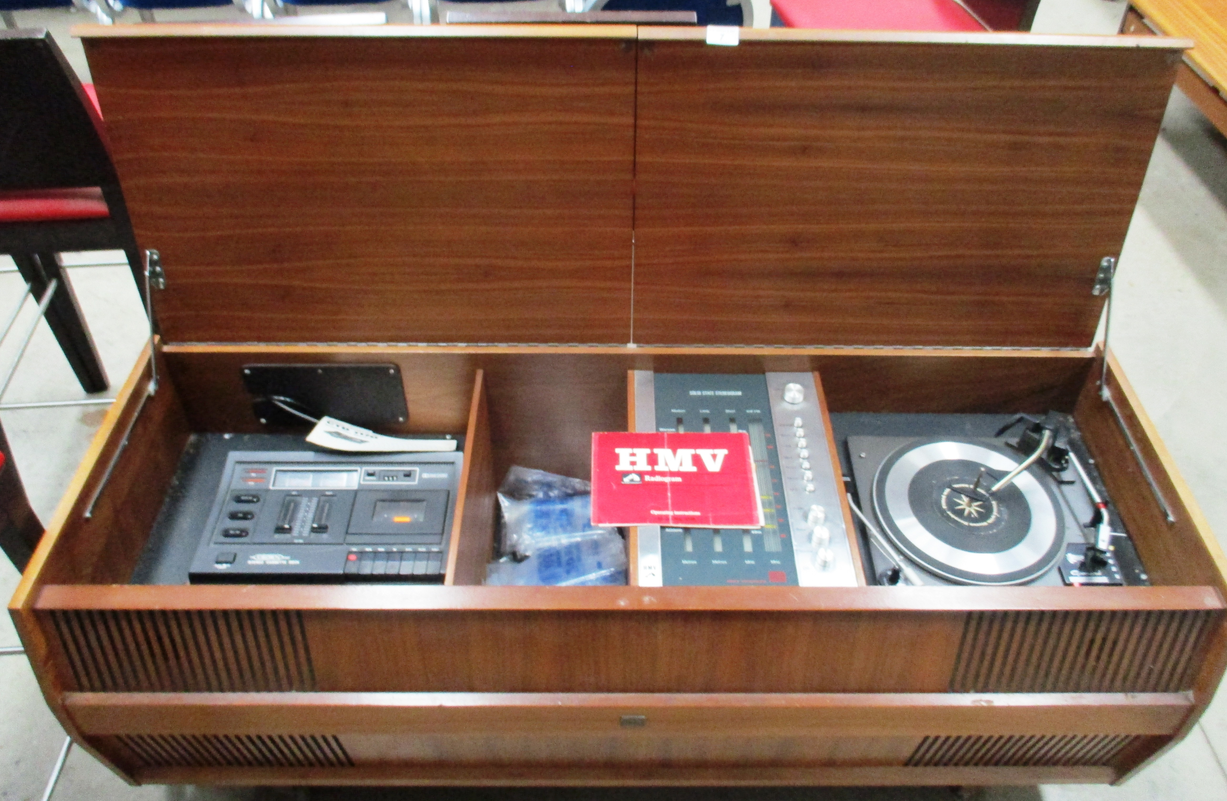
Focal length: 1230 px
1. Guess the length of the open hinged lid. Tell me briefly.
About 1.34 m, I think.
2. What is the depth value of the open hinged lid? Tell me briefly.
Around 1.62 m.
3. What distance is the red hmv booklet from the camera at? Tell me briefly.
1.64 m.
4. Which is largest, the teak veneer panel at x=607, y=710 or the turntable? Tell me briefly.
It's the teak veneer panel.
